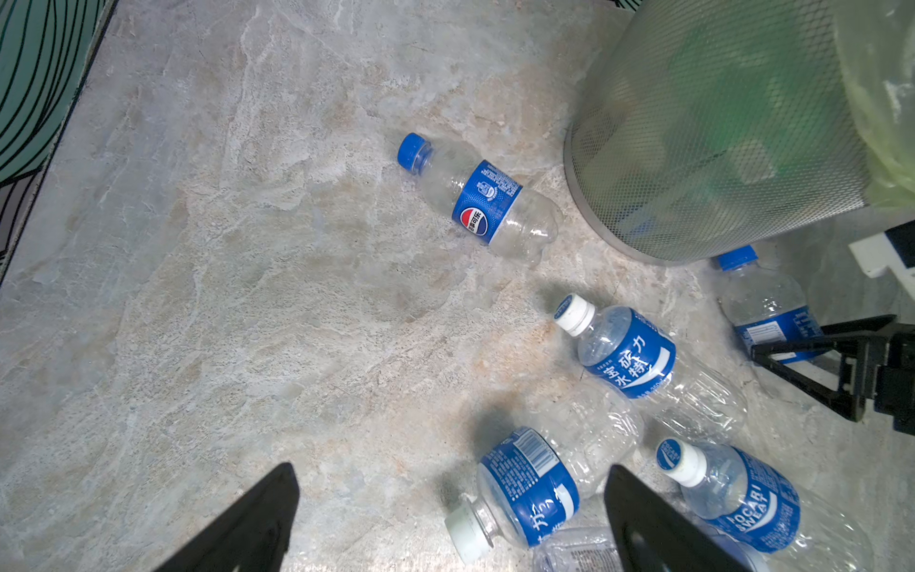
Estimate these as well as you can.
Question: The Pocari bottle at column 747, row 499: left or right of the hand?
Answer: right

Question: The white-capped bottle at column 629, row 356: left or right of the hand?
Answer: right

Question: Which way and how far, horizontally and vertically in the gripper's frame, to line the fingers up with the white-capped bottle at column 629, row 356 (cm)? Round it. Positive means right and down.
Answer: [14, 7]

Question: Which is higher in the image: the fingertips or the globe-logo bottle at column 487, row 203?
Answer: the globe-logo bottle at column 487, row 203

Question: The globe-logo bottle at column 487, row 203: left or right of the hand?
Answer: right

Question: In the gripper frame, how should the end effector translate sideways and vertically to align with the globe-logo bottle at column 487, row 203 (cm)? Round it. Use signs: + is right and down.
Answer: [3, -3]

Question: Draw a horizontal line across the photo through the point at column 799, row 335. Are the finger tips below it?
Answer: yes

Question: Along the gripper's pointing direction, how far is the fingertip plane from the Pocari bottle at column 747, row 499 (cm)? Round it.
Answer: 9

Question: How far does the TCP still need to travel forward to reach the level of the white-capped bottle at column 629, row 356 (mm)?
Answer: 142

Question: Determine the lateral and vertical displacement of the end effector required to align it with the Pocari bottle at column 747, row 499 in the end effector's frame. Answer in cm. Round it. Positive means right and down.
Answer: [22, 15]

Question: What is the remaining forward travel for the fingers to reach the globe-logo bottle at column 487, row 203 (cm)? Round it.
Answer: 21

